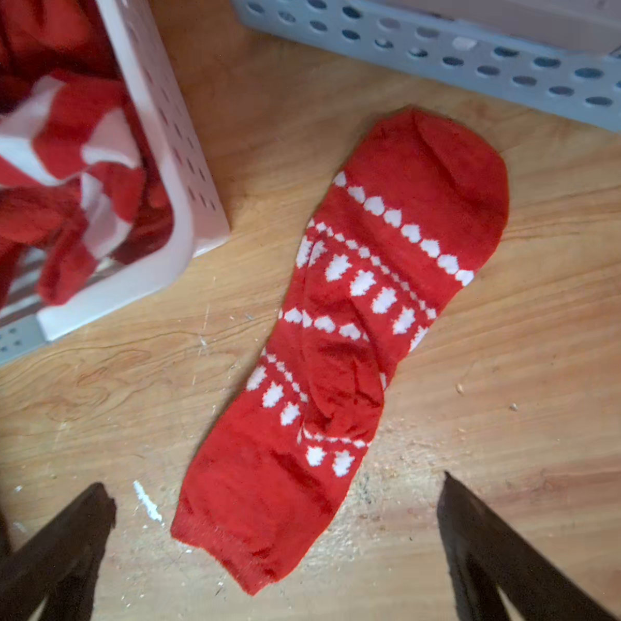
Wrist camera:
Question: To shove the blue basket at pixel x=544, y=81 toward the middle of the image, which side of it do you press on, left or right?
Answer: Right.

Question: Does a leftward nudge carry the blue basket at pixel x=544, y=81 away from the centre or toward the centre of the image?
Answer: Toward the centre.

